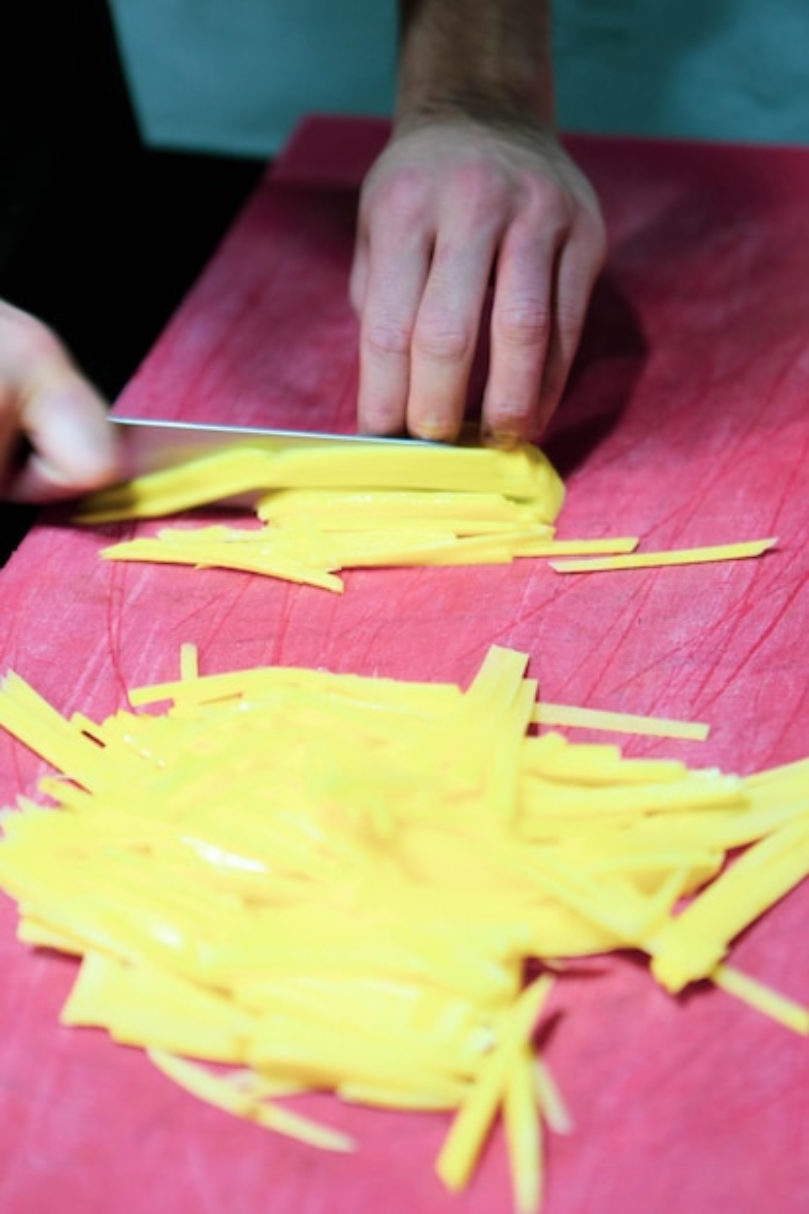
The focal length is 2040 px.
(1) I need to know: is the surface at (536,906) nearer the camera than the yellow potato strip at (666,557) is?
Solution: yes
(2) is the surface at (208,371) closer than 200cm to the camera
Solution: yes
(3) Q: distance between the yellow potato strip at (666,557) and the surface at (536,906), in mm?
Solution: 152mm
